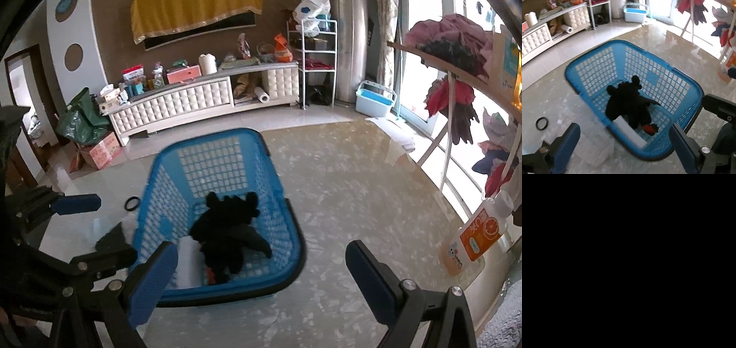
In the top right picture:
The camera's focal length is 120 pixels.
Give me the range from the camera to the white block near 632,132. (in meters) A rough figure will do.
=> about 0.22 meters
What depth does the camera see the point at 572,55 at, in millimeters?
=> about 1165 millimeters
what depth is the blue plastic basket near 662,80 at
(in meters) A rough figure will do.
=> about 0.27 meters
